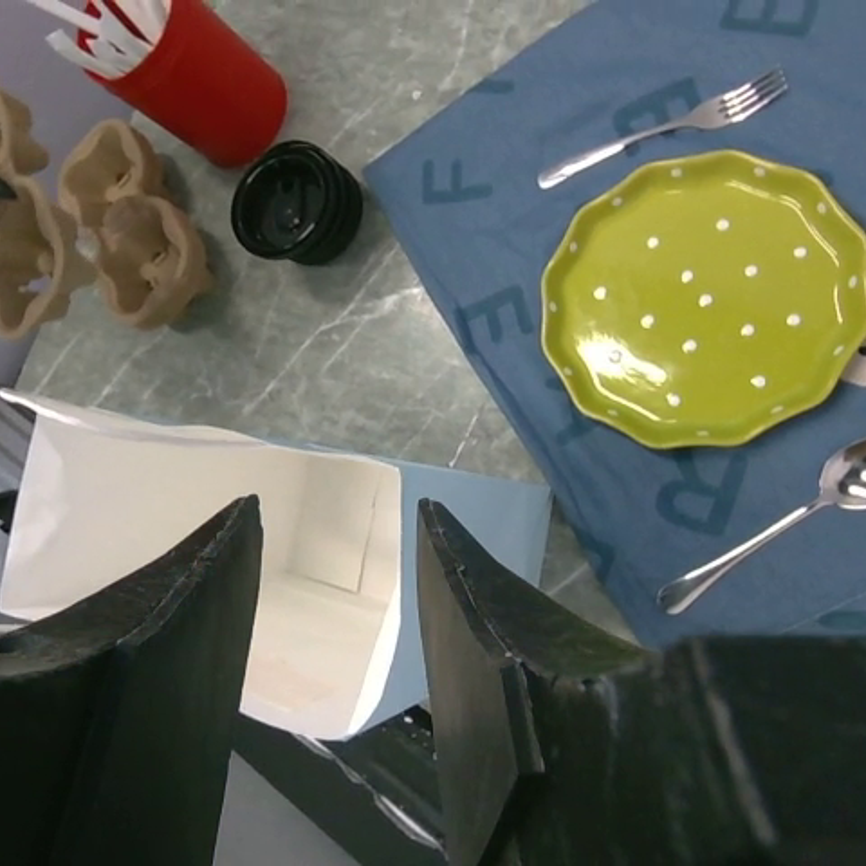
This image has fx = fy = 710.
Determine if the end effector, advanced 20 inches along its pointing direction, would still be short of the green dotted plate seen at [706, 296]. Reply YES or NO.
NO
What's the distance between the gripper's fingertips and the spoon seen at [796, 522], in inches? Tell me briefly.
15.4 inches in a straight line.
lateral delta fingertips to the green dotted plate seen at [706, 296]
In inches, please. Answer in a sentence.
It comes to 9.1 inches right.
